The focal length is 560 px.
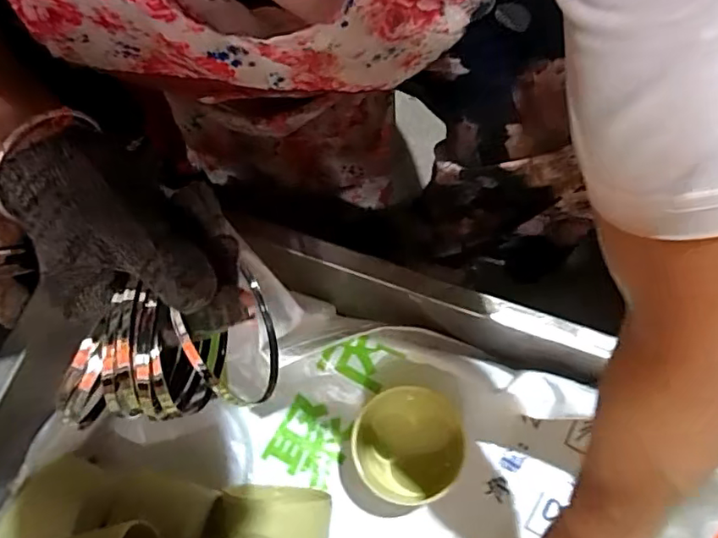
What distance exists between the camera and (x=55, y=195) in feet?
0.797

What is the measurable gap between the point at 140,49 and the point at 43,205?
98 mm

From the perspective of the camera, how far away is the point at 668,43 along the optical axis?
170mm

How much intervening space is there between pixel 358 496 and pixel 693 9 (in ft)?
1.781

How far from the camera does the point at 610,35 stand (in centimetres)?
18.3

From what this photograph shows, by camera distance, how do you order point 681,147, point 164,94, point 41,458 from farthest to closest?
point 41,458
point 164,94
point 681,147

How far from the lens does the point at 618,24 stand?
0.177 meters

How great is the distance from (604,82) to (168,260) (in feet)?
0.601

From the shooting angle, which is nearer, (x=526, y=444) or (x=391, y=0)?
(x=391, y=0)

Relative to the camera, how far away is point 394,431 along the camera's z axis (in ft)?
2.009

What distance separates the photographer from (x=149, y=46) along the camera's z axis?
0.933 ft

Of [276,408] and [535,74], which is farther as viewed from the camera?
[276,408]

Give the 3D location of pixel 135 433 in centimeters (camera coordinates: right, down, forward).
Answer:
(-24.5, 18.0, 61.4)

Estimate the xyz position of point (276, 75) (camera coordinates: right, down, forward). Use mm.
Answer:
(-45, -105, 303)

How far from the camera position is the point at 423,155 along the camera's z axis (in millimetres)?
784

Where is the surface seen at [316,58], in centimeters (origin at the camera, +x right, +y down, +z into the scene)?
(-2.0, -9.9, 26.3)

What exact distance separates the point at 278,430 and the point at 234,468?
6.0cm

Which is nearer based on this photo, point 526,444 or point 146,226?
point 146,226

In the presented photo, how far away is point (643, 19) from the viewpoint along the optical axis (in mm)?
170

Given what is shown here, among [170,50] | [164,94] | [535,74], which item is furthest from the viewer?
[164,94]

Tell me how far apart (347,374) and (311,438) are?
0.080 m

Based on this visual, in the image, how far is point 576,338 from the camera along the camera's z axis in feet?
1.539

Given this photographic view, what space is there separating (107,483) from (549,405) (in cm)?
41.9
